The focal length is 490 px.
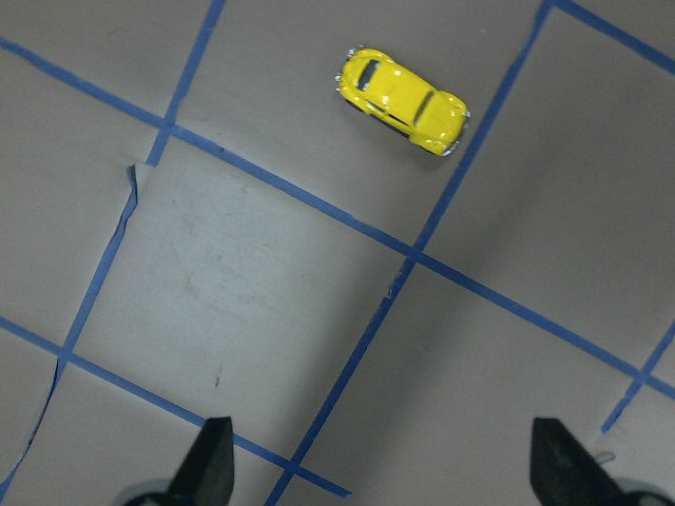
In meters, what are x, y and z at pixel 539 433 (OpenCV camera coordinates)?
(0.056, 0.052, 0.139)

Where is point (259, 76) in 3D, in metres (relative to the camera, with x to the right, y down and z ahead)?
(-0.067, -0.143, 0.397)

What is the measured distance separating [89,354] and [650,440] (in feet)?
1.723

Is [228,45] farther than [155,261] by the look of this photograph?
No

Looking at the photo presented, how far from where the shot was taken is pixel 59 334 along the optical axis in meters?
0.448

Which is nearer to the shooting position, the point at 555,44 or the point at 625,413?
the point at 555,44

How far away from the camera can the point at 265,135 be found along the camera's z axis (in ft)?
1.332

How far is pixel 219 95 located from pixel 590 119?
302mm

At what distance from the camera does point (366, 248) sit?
42.2cm

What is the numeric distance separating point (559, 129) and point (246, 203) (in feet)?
0.875

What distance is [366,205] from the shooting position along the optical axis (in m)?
0.415

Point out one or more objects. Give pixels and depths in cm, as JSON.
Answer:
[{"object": "car", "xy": [403, 100], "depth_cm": 37.7}]

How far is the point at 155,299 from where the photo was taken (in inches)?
17.24

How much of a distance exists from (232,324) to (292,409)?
98mm

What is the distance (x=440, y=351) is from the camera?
0.439 m

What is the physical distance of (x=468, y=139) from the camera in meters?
0.401

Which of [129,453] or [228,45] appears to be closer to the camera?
[228,45]

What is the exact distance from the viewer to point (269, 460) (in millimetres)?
466
